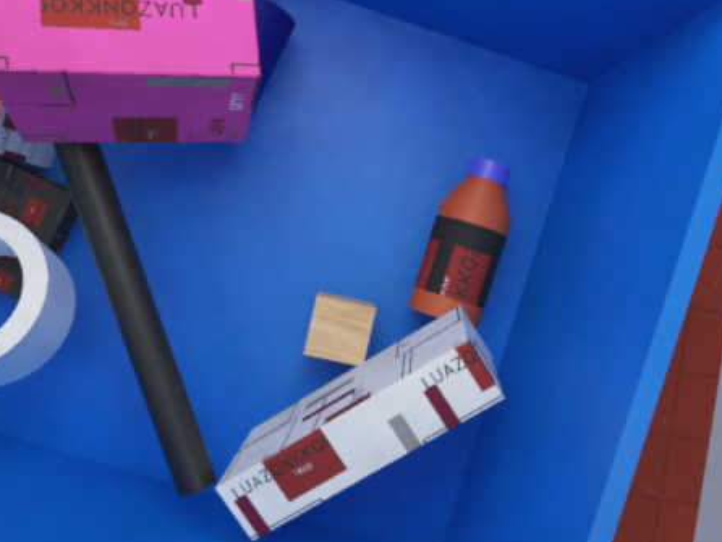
point (x=15, y=359)/the box seen at (x=118, y=39) farther from lens: point (x=15, y=359)
point (x=716, y=531) depth from viewpoint: 139 centimetres
the bottle seen at (x=465, y=243) camera distance: 46 centimetres
foreground pick, point (x=554, y=209) vs point (x=601, y=393): point (x=601, y=393)
lens-to-point (x=350, y=513) distance: 51 centimetres
distance point (x=716, y=531) to the bottle seen at (x=465, y=243): 128 centimetres
